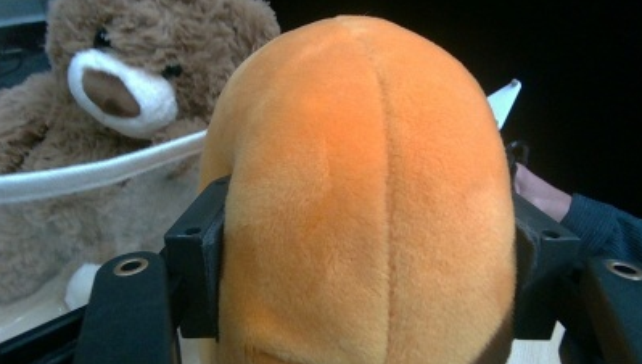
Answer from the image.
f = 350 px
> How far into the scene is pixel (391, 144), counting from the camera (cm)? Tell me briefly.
6.4 cm.
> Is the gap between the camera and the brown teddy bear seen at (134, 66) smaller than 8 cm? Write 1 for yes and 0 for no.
0
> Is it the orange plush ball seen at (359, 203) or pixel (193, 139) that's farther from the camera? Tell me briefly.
Pixel (193, 139), by depth.
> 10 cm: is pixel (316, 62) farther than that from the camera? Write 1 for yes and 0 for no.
0
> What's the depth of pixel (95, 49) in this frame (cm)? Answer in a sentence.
I'd estimate 19.5 cm.
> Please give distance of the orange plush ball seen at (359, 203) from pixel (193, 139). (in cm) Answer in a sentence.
The distance is about 11.0 cm.
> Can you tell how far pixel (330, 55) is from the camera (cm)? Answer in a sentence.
That's 7.5 cm.
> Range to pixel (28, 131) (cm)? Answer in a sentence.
That's 24.4 cm.
